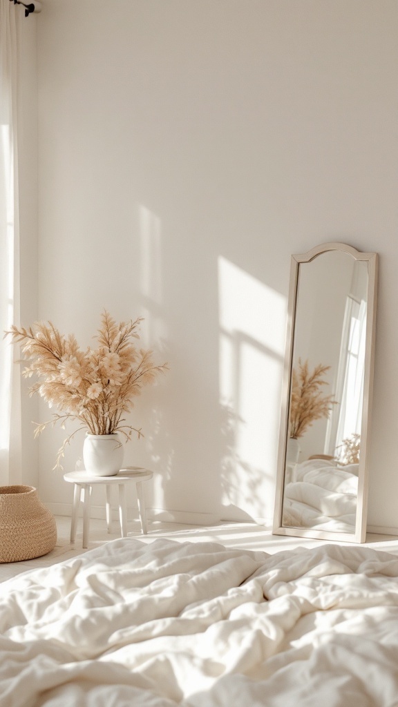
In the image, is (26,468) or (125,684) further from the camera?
(26,468)

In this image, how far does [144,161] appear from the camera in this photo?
179 inches

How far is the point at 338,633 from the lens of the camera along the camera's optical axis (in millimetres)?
1615

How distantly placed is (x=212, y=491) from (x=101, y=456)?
2.59 ft

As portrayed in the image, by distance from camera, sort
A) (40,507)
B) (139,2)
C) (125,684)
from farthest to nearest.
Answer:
(139,2), (40,507), (125,684)

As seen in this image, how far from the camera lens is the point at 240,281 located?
14.2 feet

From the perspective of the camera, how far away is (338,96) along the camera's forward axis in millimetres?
4078

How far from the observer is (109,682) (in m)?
1.48

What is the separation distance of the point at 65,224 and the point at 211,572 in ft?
10.8

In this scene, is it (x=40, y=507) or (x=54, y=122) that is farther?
(x=54, y=122)

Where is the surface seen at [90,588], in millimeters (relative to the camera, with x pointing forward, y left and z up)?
(1894, 295, -639)

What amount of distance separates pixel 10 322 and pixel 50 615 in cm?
296

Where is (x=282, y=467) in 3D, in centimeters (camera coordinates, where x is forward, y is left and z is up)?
(413, -49, -67)

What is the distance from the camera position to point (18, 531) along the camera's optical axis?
3.64 meters

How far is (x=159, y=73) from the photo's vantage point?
4496 mm

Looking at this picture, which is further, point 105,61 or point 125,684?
point 105,61

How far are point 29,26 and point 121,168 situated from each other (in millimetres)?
1185

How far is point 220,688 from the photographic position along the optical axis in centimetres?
139

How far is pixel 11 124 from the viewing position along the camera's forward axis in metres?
4.50

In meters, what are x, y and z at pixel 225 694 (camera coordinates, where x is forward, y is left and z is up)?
(1.37, -0.05, -0.67)

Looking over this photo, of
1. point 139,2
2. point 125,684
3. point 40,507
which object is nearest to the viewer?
point 125,684

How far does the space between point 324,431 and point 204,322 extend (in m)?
1.03

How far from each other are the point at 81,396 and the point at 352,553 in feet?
7.49
